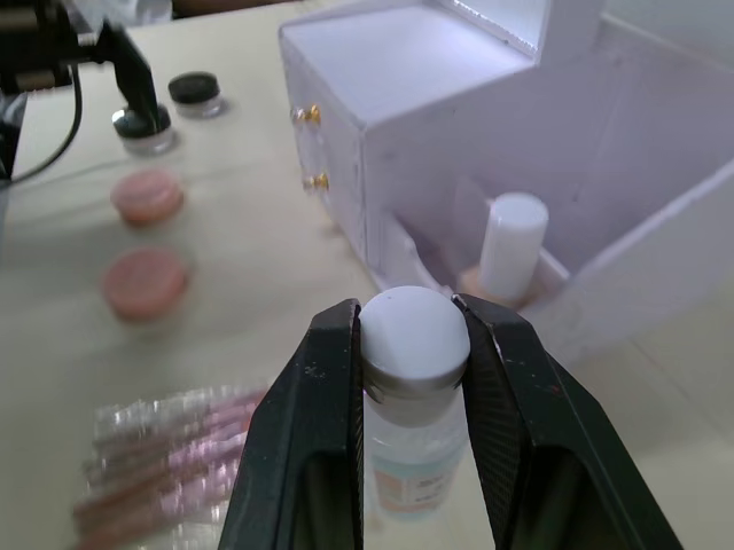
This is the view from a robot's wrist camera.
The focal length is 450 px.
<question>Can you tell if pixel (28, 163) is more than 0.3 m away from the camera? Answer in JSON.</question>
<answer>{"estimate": true}</answer>
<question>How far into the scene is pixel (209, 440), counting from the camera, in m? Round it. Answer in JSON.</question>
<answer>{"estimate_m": 0.24}</answer>
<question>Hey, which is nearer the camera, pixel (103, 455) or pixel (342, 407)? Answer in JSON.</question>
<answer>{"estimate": "pixel (342, 407)"}</answer>
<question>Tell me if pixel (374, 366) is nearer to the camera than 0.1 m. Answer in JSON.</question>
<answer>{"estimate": true}</answer>
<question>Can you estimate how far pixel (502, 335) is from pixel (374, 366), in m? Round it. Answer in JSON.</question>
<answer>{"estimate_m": 0.02}</answer>
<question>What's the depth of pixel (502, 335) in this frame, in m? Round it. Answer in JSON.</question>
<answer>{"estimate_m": 0.07}</answer>
